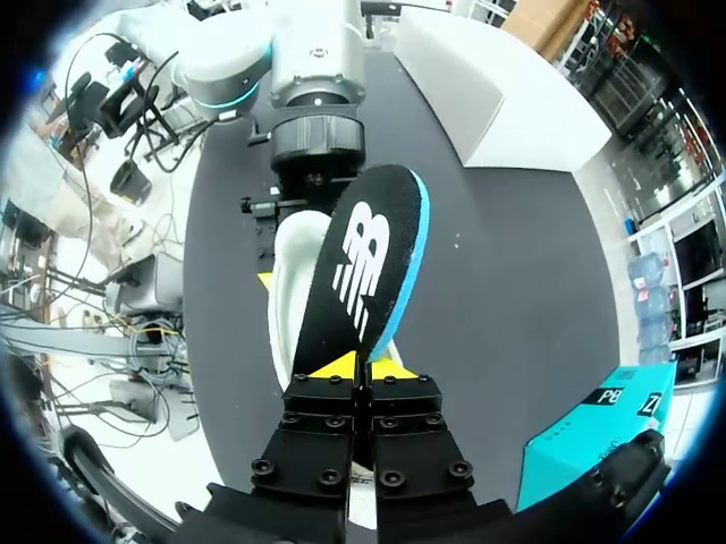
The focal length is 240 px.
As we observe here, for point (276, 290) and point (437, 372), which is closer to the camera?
point (276, 290)

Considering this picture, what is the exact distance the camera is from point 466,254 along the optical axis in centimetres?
27.2

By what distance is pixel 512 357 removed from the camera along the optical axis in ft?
0.788

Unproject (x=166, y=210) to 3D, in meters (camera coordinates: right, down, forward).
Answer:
(-1.246, -0.359, 1.091)

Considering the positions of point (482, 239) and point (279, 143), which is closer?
point (279, 143)

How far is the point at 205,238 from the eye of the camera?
0.861 ft

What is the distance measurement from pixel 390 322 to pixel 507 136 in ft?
0.968

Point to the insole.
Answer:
(363, 261)

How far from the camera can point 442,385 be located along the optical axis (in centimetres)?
23.0

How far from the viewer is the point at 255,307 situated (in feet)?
0.799

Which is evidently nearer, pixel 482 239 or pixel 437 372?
pixel 437 372

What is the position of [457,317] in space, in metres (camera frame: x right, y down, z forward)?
(0.104, 0.056, 0.251)

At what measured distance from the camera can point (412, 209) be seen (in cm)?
9.5

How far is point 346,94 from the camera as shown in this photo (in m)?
0.175

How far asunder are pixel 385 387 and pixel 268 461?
5.0 cm

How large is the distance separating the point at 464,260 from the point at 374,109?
0.912ft

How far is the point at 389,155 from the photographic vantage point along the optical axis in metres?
0.305

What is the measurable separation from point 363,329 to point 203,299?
0.238m
